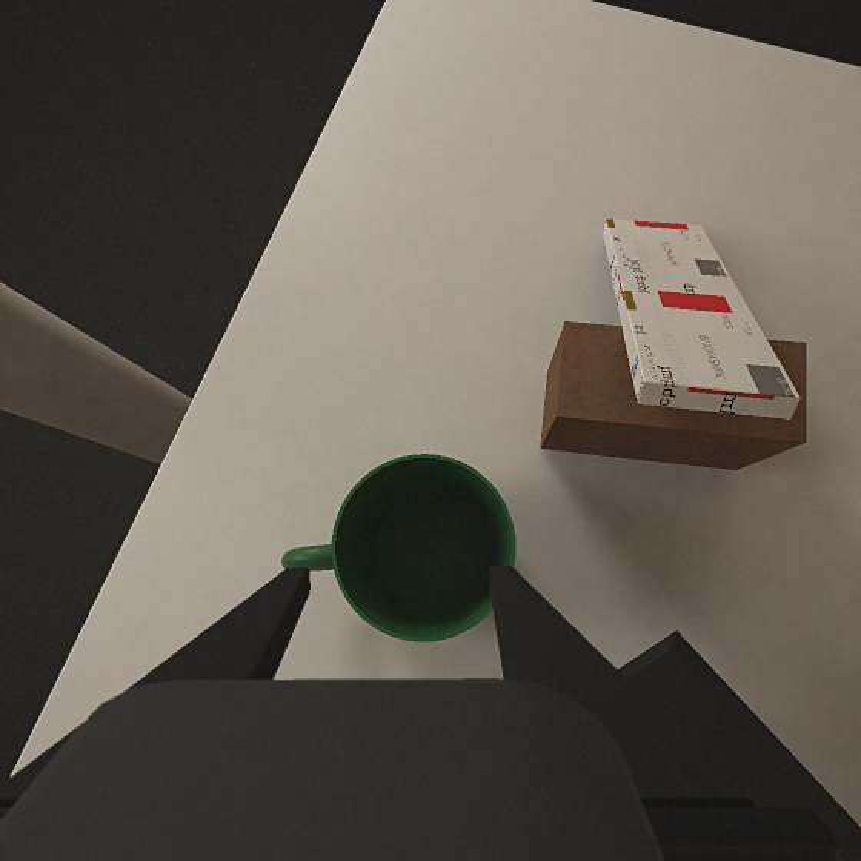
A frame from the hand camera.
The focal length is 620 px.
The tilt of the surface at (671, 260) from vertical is 50°.
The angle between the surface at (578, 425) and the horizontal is 89°.
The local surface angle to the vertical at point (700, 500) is 90°.
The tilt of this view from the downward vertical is 14°.
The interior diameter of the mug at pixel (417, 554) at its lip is 2.9 inches.
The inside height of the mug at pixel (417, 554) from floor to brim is 3.0 inches.
